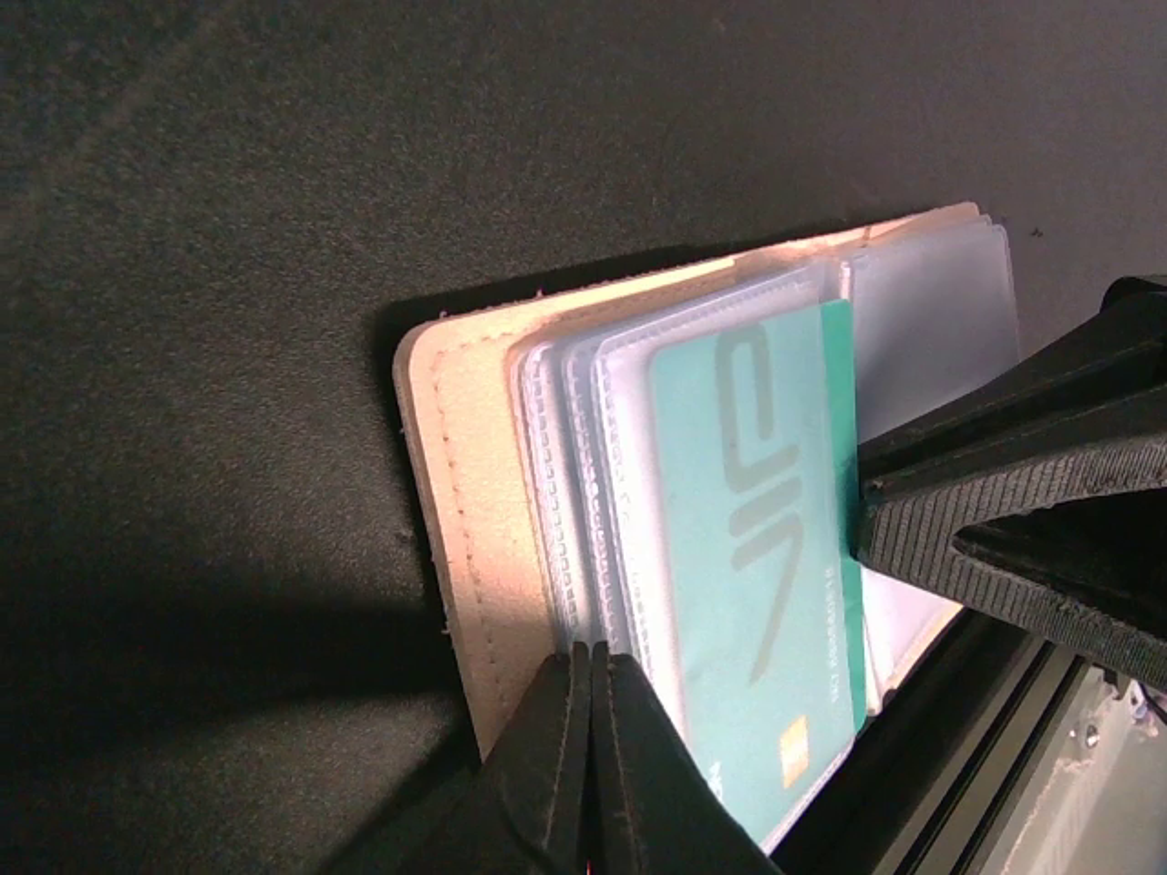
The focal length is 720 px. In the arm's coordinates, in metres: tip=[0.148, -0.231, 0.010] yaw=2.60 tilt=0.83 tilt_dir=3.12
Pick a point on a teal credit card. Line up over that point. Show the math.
Teal credit card: at (752, 400)
Where the gripper would land: (557, 676)
Gap right in the picture: about 0.030 m
Gap up in the picture: about 0.039 m
Picture right, in the arm's axes = (cos(yaw), sin(yaw)) = (cos(2.60), sin(2.60)) = (-0.857, 0.516)
Picture up, in the arm's axes = (-sin(yaw), cos(yaw)) = (-0.516, -0.857)
Move = gap right * picture right + gap up * picture up = 0.030 * (-0.857, 0.516) + 0.039 * (-0.516, -0.857) = (-0.046, -0.018) m
Goal = tip + move = (0.148, -0.231) + (-0.046, -0.018) = (0.102, -0.249) m
Distance to move = sqrt((-0.046)^2 + (-0.018)^2) = 0.049 m
Lined up before moving (within 0.02 m)? 0.049 >= 0.02, so no
